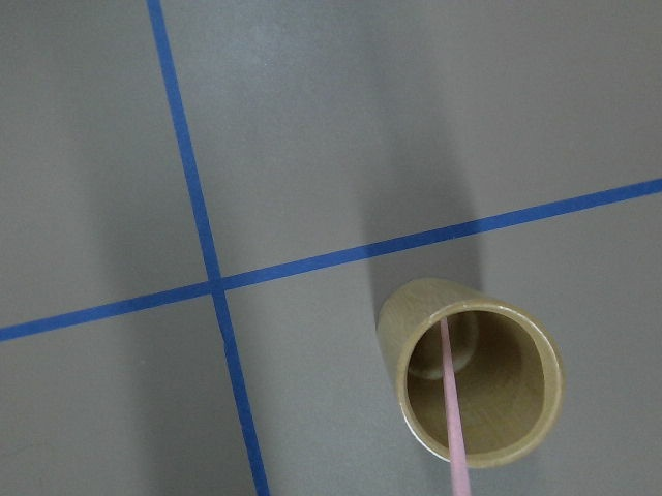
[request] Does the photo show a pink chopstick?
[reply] yes
